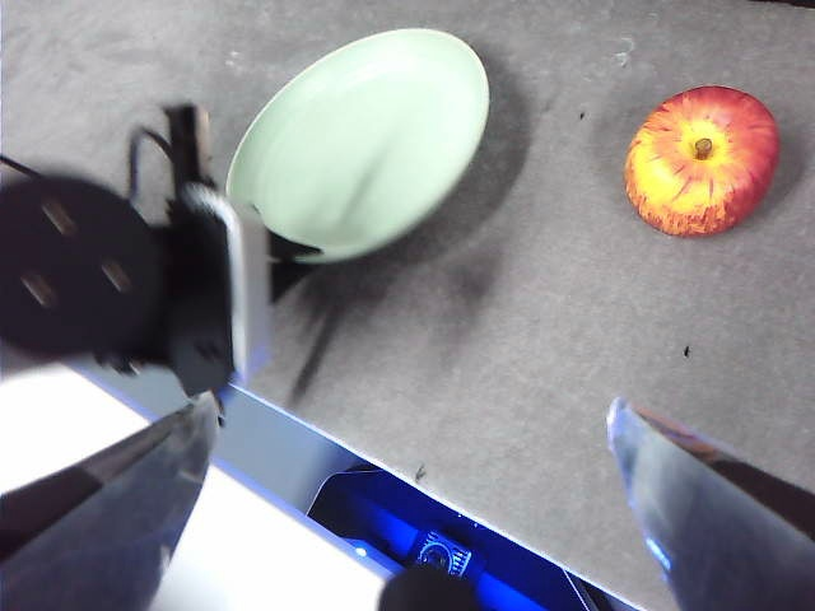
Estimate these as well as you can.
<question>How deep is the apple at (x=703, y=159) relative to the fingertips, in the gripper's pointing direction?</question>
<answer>~0.166 meters</answer>
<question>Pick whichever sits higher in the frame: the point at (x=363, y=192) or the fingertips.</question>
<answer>the point at (x=363, y=192)</answer>
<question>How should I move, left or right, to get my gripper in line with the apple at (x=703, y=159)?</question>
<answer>right</answer>
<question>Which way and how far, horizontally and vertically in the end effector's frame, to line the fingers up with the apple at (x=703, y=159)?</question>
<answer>0.137 meters to the right and 0.037 meters up</answer>
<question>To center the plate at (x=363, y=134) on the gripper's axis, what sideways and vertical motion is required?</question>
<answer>0.039 meters to the left and 0.036 meters up</answer>
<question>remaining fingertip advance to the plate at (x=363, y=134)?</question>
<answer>~0.327 meters</answer>
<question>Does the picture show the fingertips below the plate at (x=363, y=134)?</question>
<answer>yes</answer>
